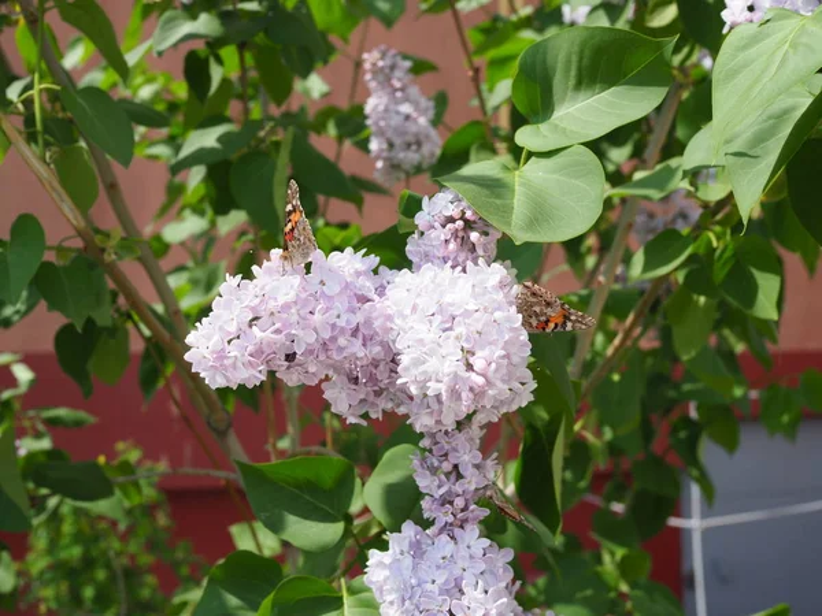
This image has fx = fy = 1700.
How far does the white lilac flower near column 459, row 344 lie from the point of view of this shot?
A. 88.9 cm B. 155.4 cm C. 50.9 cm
C.
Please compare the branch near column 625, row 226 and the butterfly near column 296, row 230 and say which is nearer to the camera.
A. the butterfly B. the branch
A.
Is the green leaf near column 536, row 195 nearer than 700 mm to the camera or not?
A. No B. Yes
B.
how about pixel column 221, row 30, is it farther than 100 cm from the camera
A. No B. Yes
A.
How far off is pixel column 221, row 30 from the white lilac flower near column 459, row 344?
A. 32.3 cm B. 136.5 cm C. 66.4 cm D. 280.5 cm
A.
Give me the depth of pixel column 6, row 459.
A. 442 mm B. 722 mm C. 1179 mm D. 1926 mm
B.
